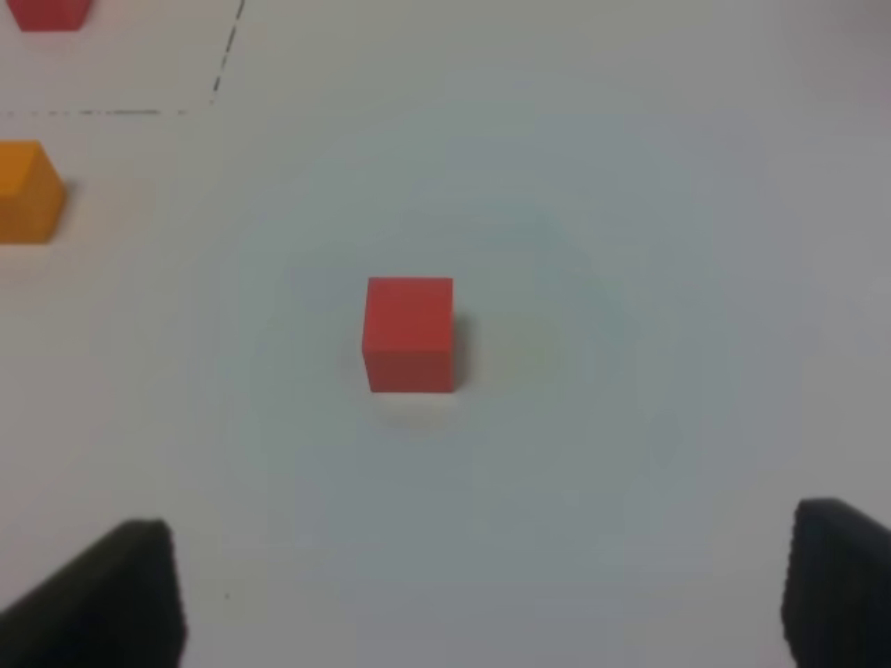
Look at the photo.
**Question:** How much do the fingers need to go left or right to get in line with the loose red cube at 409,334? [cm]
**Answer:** 1.1 cm left, more or less.

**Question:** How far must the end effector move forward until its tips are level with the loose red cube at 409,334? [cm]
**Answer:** About 21.3 cm along the axis.

